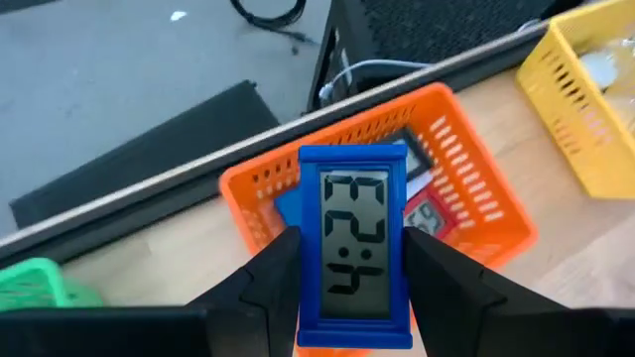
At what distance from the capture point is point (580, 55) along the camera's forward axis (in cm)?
27.6

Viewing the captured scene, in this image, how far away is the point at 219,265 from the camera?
20.6 centimetres

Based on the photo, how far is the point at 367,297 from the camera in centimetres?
9.8

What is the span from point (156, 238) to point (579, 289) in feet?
1.004

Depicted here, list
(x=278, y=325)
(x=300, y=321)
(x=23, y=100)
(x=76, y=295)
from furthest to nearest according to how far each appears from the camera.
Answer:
(x=23, y=100) > (x=76, y=295) > (x=300, y=321) > (x=278, y=325)

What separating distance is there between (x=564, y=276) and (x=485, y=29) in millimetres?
583

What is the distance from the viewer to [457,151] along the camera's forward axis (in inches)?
8.23

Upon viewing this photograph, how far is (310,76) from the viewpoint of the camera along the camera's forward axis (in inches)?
48.88

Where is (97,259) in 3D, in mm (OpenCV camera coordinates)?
(-137, 48, 196)

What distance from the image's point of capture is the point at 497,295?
6.2cm

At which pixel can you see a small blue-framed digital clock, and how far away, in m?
[354, 243], 0.100 m

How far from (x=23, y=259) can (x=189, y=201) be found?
93 mm

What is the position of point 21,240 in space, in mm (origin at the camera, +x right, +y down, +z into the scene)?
(-168, 33, 179)

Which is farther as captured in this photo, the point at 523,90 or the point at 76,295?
the point at 523,90

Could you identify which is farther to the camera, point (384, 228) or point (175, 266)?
point (175, 266)

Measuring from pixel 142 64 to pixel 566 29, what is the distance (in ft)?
4.140

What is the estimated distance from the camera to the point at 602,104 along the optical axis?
8.83 inches

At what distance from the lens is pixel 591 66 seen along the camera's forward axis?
269 millimetres

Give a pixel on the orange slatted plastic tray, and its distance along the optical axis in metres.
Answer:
(476, 193), 0.209 metres
